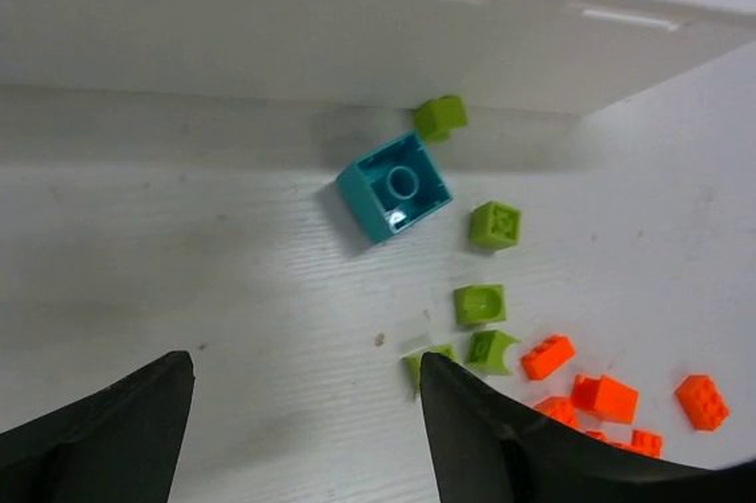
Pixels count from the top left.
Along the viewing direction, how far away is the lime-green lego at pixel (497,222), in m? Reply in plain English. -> The distance between the lens and the lime-green lego at pixel (497,222) is 0.223 metres.
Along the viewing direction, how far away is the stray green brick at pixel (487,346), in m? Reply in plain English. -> The distance between the lens and the stray green brick at pixel (487,346) is 0.216 metres.
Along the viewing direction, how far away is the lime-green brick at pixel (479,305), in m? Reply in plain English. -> The distance between the lens and the lime-green brick at pixel (479,305) is 0.220 metres.
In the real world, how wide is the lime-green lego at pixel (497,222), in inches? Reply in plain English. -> In reality, the lime-green lego at pixel (497,222) is 0.8 inches wide.
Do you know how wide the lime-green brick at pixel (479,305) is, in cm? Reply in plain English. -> The lime-green brick at pixel (479,305) has a width of 2.1 centimetres.
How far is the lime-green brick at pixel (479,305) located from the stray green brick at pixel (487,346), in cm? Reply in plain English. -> The 3D distance between the lime-green brick at pixel (479,305) and the stray green brick at pixel (487,346) comes to 1.8 centimetres.
